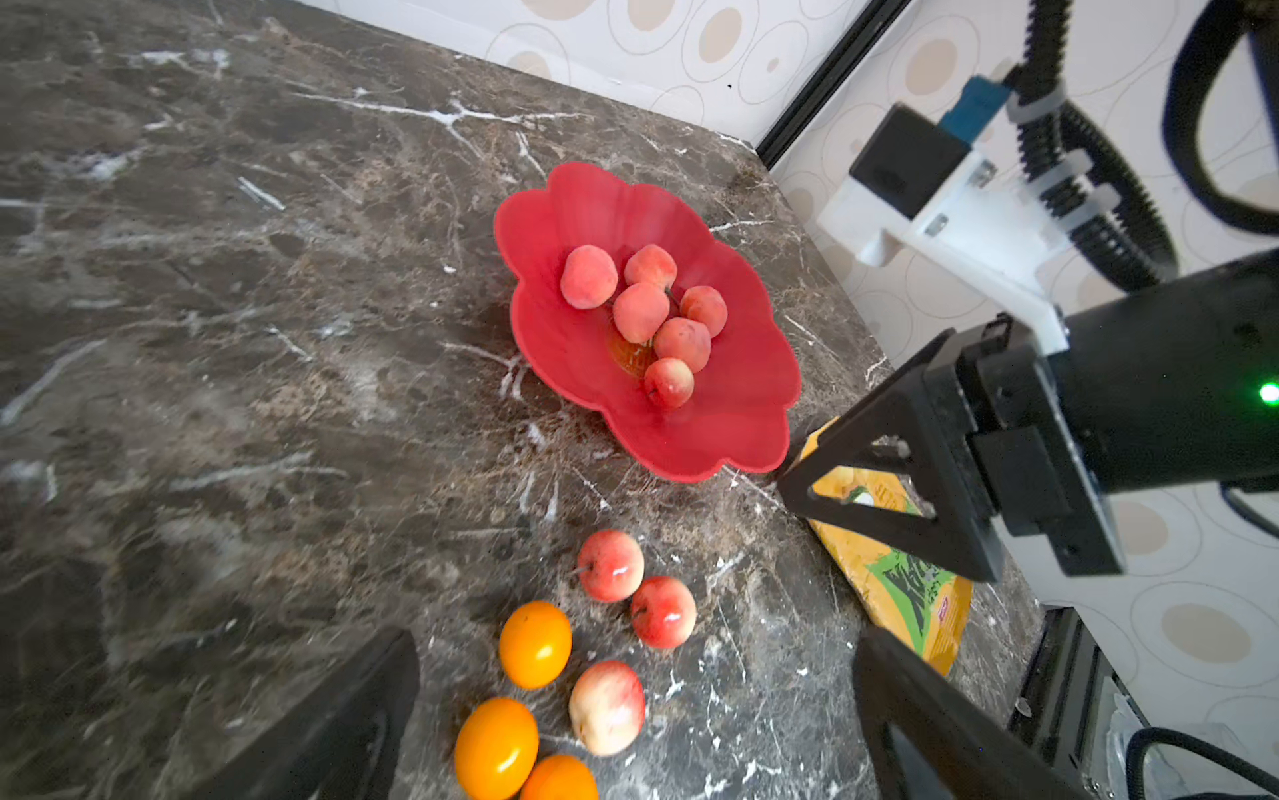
* **viewer distance to the red fruit bowl near column 730, row 426:** 0.342 meters.
* **the orange fruit near column 535, row 643 est. width:** 0.032 meters.
